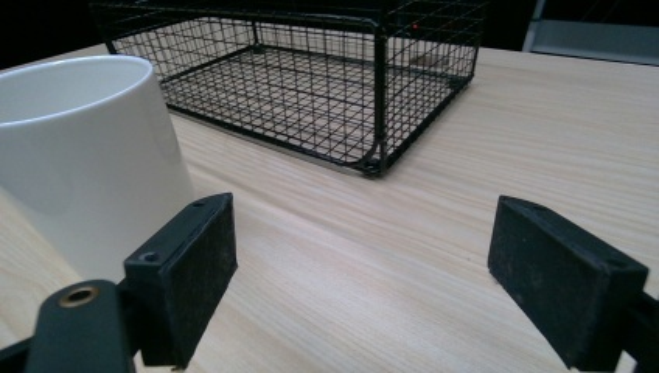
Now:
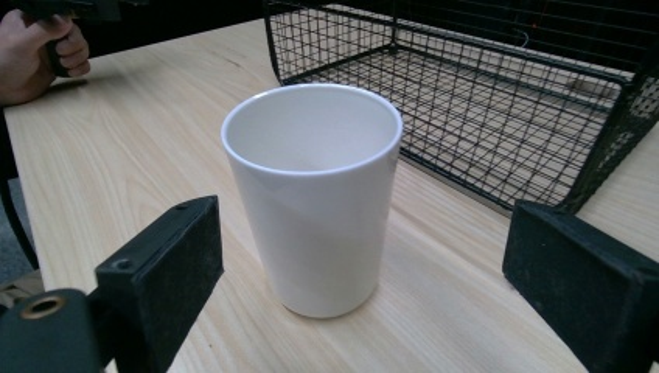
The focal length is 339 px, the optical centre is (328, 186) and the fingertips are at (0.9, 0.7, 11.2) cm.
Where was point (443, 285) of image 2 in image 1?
[277, 243]
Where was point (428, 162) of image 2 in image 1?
[272, 138]
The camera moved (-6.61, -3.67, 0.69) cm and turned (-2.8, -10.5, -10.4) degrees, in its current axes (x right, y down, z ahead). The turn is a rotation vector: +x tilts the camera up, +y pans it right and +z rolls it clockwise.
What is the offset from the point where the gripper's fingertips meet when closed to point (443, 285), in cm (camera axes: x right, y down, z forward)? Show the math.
In image 1: (277, 243)
Lens distortion: small
Corrected for the turn = (277, 243) rotated by (2.8, 10.5, 10.4) degrees = (332, 221)
Shift in x = 332 − 443 = -111 px
Pixels from centre = 332 − 328 = 4 px
Depth = (focal length × move right − pixels from centre × move ahead) ÷ shift = (339 × (-6.61) − 4 × 0.69) ÷ (-111) = (-2240.79 − 2.76) ÷ (-111) = -2243.55 ÷ (-111) = 20.2 cm
Right of the camera = (x − centre x) × depth ÷ focal length = (443 − 328) × 20.2 ÷ 339 = 6.9 cm
Down from the camera = (y − centre y) × depth ÷ focal length = (285 − 186) × 20.2 ÷ 339 = 5.9 cm
Offset = (right, down, depth) − fingertips = (6.9, 5.9, 20.2) − (0.9, 0.7, 11.2) = (6.0, 5.2, 9.0) cm
Would the fingertips close on that exact spot? no
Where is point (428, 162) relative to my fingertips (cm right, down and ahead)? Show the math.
In image 1: (272, 138)
Lens distortion: small
Corrected for the turn = (272, 138) rotated by (2.8, 10.5, 10.4) degrees = (345, 118)
Shift in x = 345 − 428 = -83 px
Pixels from centre = 345 − 328 = 17 px
Depth = (focal length × move right − pixels from centre × move ahead) ÷ shift = (339 × (-6.61) − 17 × 0.69) ÷ (-83) = (-2240.79 − 11.73) ÷ (-83) = -2252.52 ÷ (-83) = 27.1 cm
Right of the camera = (x − centre x) × depth ÷ focal length = (428 − 328) × 27.1 ÷ 339 = 8.0 cm
Down from the camera = (y − centre y) × depth ÷ focal length = (162 − 186) × 27.1 ÷ 339 = -1.9 cm
Offset = (right, down, depth) − fingertips = (8.0, -1.9, 27.1) − (0.9, 0.7, 11.2) = (7.1, -2.6, 15.9) cm
Would the fingertips close on that exact spot? no
